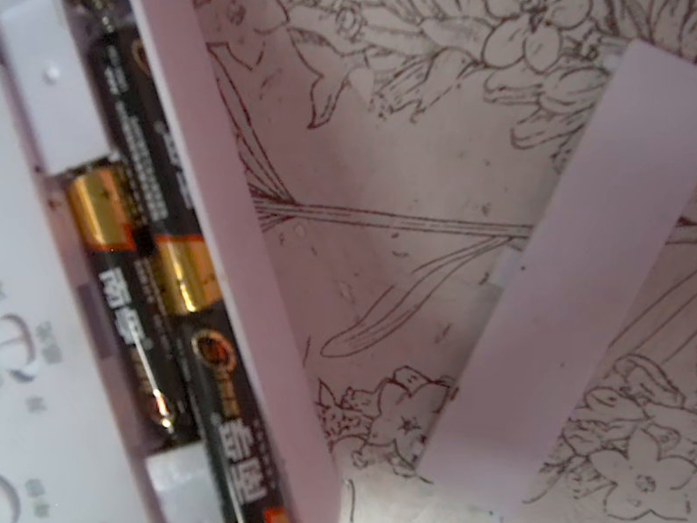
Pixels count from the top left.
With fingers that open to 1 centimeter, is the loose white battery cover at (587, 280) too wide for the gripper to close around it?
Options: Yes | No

Yes

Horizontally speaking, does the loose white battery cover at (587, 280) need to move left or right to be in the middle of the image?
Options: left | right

left

